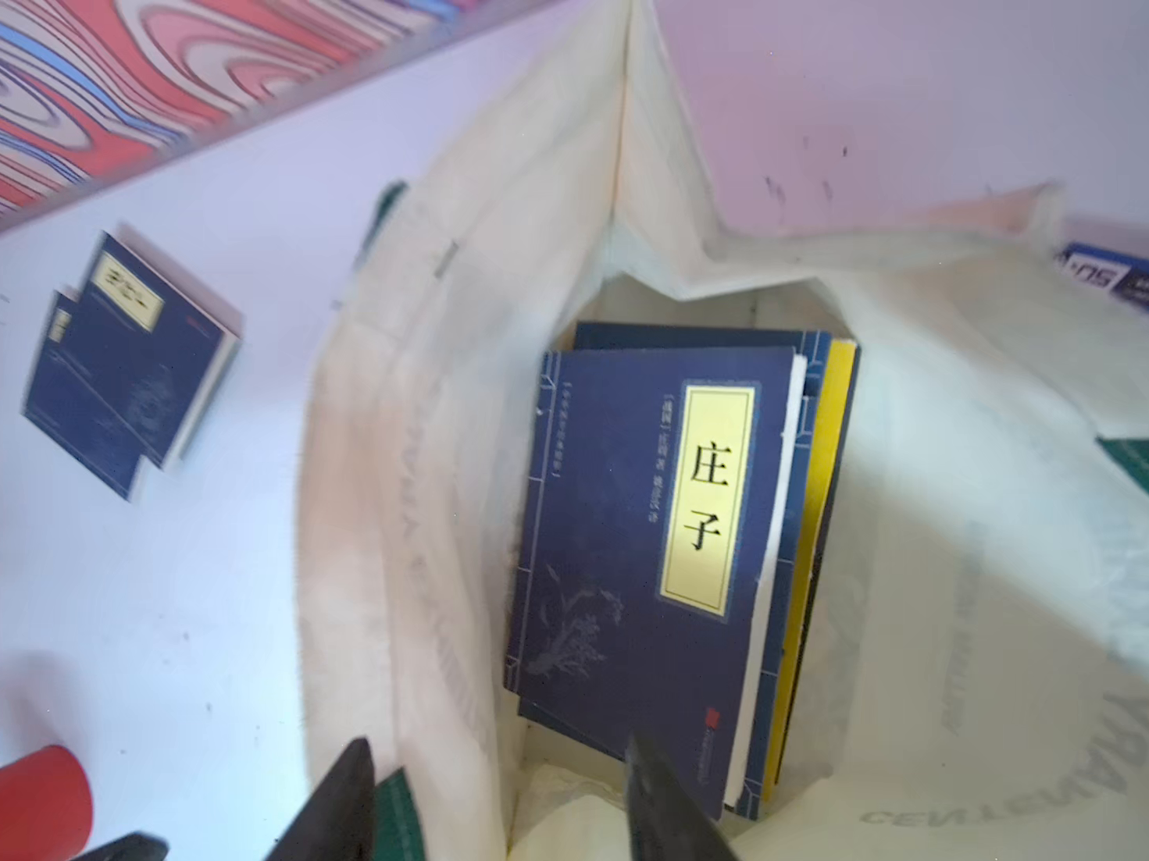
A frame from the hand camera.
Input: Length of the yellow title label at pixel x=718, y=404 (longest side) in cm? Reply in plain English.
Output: Roughly 9.9 cm at its longest.
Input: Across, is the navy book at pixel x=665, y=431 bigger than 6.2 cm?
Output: Yes.
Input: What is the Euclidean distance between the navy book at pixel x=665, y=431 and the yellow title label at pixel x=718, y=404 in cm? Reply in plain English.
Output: I'd say 2.6 cm.
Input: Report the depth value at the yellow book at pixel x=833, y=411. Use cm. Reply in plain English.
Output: The yellow book at pixel x=833, y=411 sits about 23.3 cm away.
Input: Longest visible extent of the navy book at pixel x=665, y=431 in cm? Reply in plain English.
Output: It comes to about 19.6 cm.
